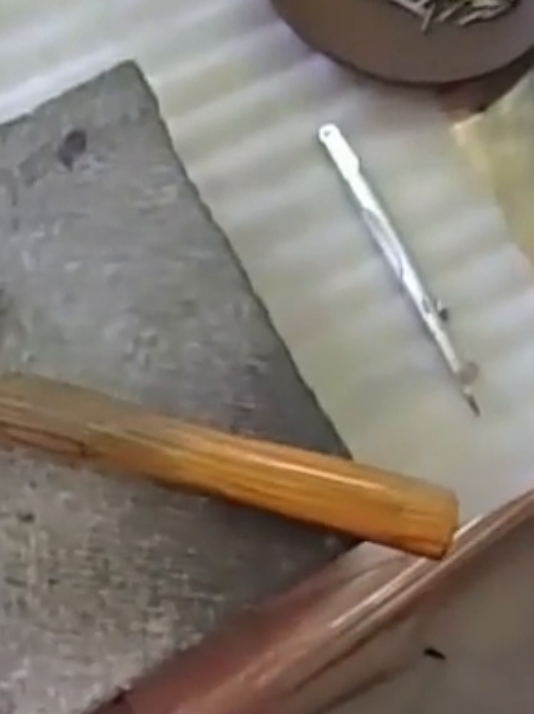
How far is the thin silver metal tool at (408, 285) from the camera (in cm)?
36.7
